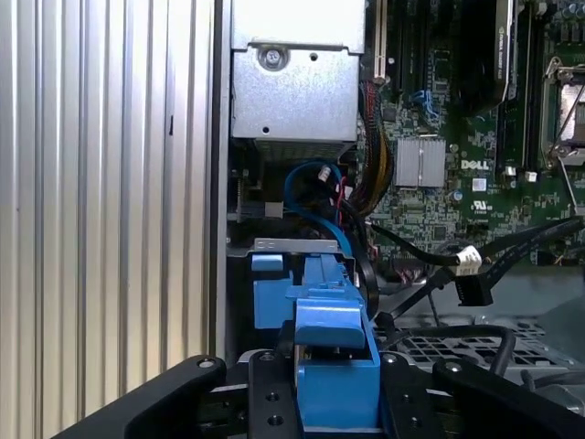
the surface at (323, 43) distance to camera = 6.9 inches
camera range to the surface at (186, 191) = 13.5 inches
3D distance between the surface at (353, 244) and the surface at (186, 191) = 7.1 inches
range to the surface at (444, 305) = 13.7 inches
